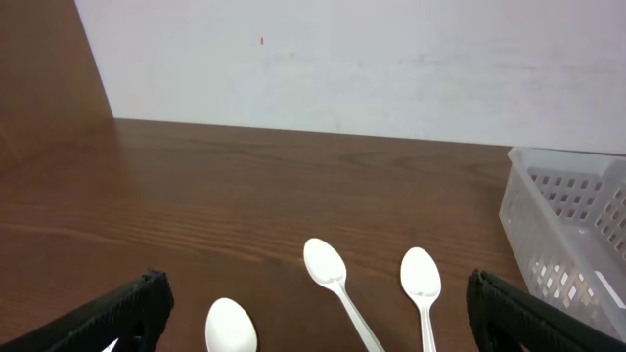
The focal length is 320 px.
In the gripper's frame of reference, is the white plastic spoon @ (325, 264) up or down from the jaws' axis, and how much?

14.5 cm down.

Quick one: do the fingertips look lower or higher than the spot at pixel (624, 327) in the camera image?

Higher.

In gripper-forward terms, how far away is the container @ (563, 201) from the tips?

22.9 cm.

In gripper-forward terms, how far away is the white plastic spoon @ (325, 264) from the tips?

17.4 cm.

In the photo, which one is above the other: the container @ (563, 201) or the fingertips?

The container @ (563, 201).

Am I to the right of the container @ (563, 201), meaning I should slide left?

Nope.

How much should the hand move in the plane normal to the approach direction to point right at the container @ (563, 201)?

27.4 cm to the right and 10.5 cm down.

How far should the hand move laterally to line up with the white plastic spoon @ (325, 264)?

1.0 cm to the right.

